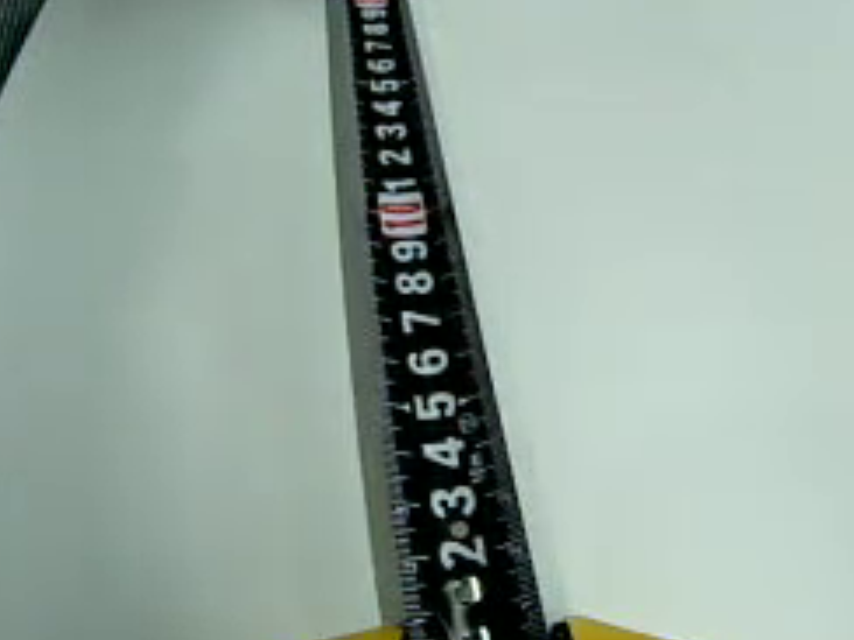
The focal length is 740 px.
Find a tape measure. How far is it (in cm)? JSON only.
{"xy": [470, 613], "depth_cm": 11.9}
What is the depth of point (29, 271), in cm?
17.9
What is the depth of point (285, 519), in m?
0.141
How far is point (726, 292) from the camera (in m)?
0.173
